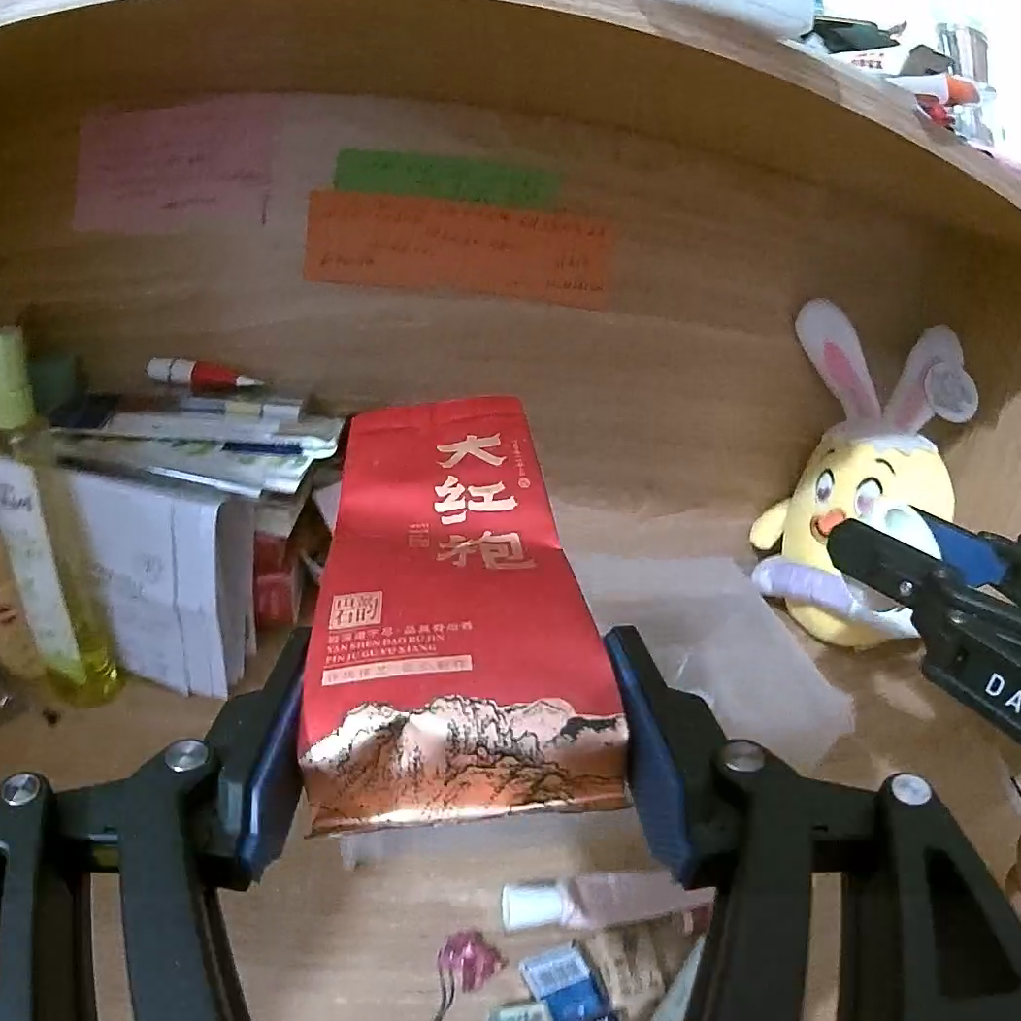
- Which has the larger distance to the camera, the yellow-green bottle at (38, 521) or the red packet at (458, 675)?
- the yellow-green bottle
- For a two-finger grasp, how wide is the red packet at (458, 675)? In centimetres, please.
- ~5.3 centimetres
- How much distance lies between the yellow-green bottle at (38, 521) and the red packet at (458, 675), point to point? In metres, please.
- ~0.250 metres
